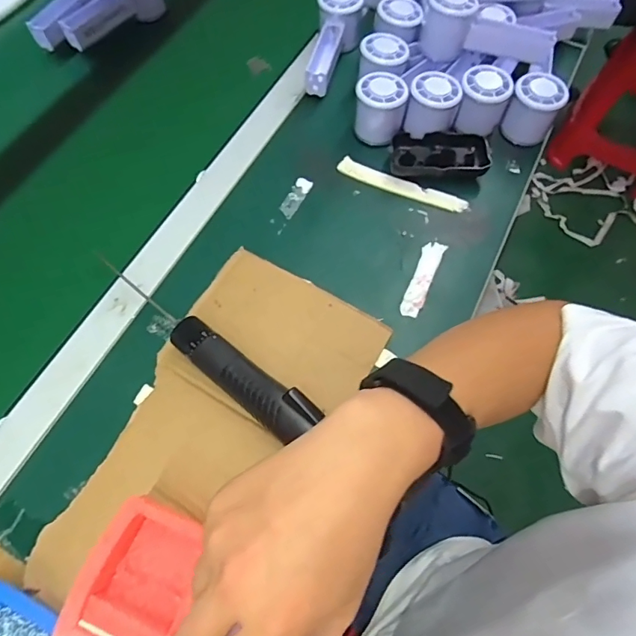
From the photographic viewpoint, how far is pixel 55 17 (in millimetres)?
583

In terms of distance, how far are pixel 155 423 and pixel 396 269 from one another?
0.909 feet

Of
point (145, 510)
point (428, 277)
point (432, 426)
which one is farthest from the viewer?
point (428, 277)

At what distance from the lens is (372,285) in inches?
18.55

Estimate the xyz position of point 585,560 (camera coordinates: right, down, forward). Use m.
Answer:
(0.155, 0.140, 0.262)

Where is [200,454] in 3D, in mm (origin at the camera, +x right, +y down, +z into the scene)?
(-102, 118, 395)

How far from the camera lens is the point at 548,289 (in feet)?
4.67

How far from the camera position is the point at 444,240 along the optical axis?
1.589 feet

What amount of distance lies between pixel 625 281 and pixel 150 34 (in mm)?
1396

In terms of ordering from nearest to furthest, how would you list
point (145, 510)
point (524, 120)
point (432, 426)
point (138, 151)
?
point (432, 426) < point (145, 510) < point (524, 120) < point (138, 151)

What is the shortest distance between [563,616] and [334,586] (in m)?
0.14

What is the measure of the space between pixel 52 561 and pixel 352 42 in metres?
0.64

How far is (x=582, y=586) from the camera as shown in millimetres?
251

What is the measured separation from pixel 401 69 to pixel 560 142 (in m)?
1.24

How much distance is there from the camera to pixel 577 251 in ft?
4.54

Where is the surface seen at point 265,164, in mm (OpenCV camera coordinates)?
(-60, -178, 529)

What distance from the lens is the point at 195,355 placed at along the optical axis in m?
0.40

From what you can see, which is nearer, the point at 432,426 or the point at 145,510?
the point at 432,426

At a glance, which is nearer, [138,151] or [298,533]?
[298,533]

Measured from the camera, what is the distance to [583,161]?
57.59 inches

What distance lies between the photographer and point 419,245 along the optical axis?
48.4 centimetres

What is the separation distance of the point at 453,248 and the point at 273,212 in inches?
7.80
